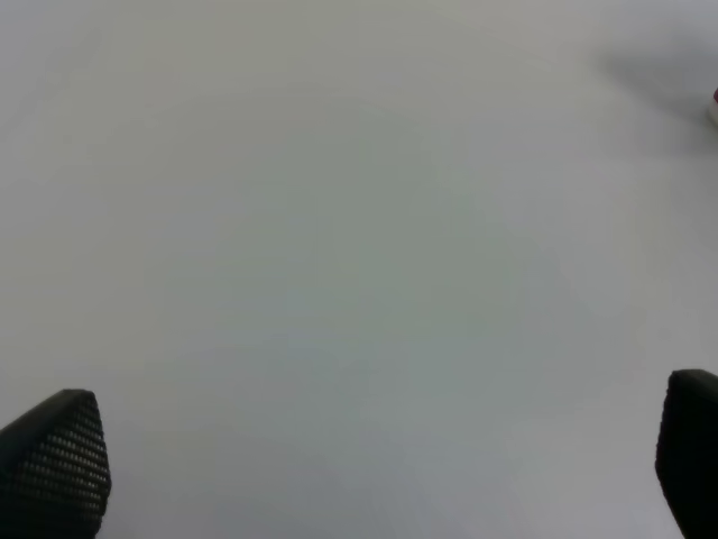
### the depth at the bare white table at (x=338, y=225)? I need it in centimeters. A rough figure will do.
The bare white table at (x=338, y=225) sits about 45 centimeters away.

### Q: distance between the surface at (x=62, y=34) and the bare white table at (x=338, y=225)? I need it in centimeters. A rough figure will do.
That's roughly 27 centimeters.

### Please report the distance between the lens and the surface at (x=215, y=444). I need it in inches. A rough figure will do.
Somewhere near 14 inches.

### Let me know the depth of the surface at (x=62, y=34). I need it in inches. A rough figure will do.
Approximately 21 inches.

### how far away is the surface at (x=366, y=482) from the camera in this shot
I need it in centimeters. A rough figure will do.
Its depth is about 36 centimeters.

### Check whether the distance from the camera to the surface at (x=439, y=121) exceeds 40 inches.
no

